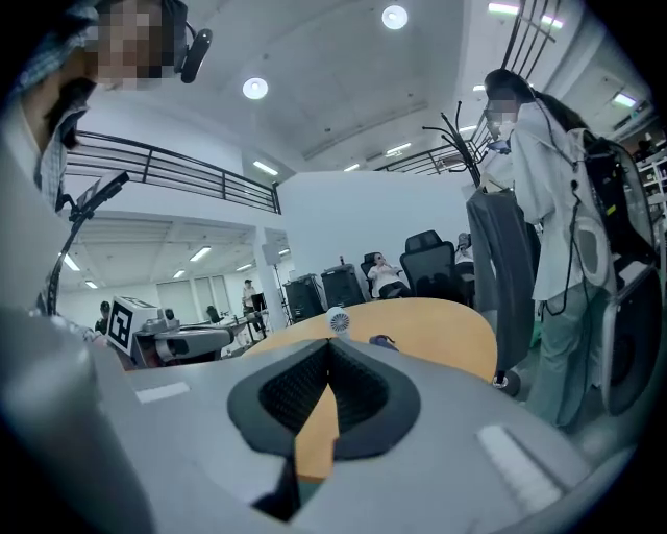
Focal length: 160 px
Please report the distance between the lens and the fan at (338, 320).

around 1.1 ft

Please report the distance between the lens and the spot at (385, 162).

around 18.1 ft

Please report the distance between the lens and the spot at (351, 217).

around 9.5 ft

